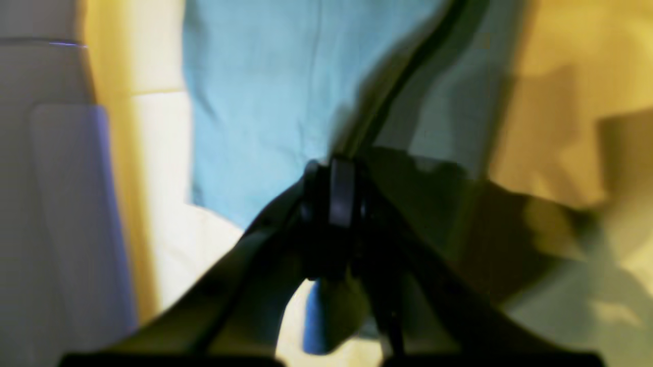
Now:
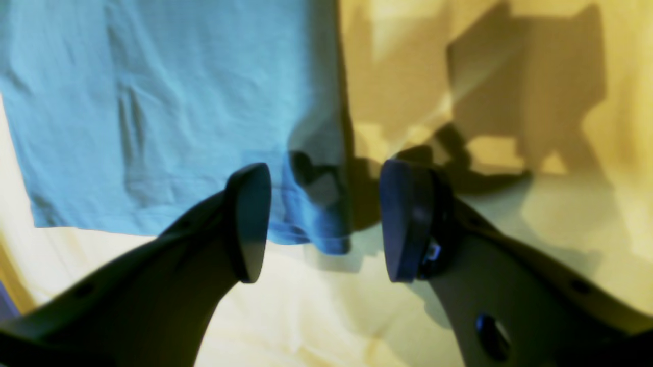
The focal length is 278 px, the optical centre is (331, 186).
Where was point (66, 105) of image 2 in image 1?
[240, 138]
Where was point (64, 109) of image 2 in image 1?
[238, 140]
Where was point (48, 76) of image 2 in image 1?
[236, 117]
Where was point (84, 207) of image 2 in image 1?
[221, 204]
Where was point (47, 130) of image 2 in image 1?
[220, 148]
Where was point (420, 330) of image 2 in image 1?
out of view
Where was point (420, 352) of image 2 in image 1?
out of view
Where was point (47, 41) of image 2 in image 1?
[245, 98]
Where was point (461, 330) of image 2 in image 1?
on the gripper
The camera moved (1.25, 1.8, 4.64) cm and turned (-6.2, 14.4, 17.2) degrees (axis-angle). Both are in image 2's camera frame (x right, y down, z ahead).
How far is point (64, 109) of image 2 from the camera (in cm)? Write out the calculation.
In image 1: (238, 140)
Lens distortion: small
Without the rotation = (238, 140) rotated by (6.2, -14.4, -17.2) degrees = (133, 146)
Parallax in x = 133 - 64 = 69 px
Pixels from centre = 133 - 331 = -198 px
Depth = (focal length · move right - pixels from centre · move ahead) / parallax = (278 · 1.25 - (-198) · 4.64) / 69 = (347.5 - (-918.72)) / 69 = 1266.22 / 69 = 18.4 cm
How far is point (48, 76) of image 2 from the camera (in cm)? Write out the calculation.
In image 1: (236, 117)
Lens distortion: too large to triangulate
Depth by eye ≈ 16.8 cm
